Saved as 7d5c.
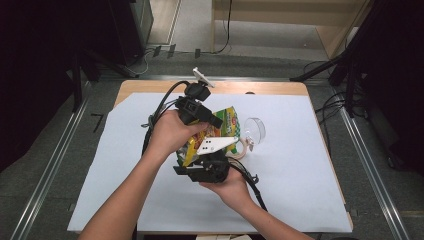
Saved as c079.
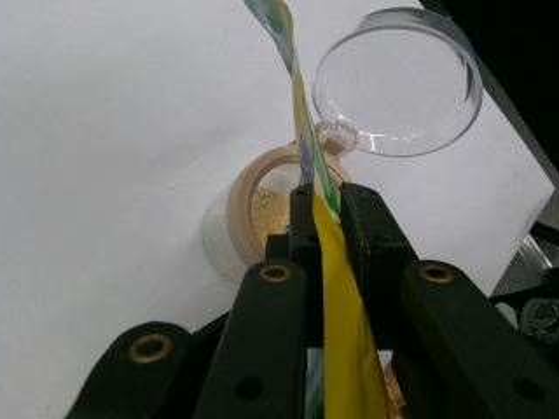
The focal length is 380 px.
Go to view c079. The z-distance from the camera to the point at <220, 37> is 12.4 inches.
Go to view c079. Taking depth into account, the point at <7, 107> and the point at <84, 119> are 1.7 inches apart.
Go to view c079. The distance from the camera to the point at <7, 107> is 9.8 inches.
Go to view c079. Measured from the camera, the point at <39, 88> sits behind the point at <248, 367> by 8.0 inches.
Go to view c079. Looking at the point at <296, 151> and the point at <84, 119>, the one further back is the point at <84, 119>.
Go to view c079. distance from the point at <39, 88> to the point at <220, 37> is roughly 5.5 inches
